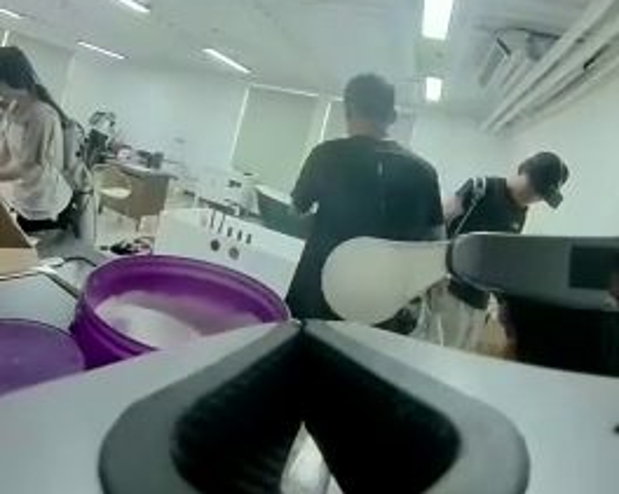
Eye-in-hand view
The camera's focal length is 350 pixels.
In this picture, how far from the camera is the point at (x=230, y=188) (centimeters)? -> 447.6 centimeters or so.
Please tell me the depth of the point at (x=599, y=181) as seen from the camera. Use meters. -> I'd estimate 2.117 meters.
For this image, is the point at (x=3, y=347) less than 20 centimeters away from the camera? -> No
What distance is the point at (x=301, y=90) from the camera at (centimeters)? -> 421.0 centimeters from the camera.
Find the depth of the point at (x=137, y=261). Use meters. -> It's roughly 0.320 meters from the lens.
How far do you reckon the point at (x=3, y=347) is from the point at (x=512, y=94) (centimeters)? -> My estimate is 415.3 centimeters.
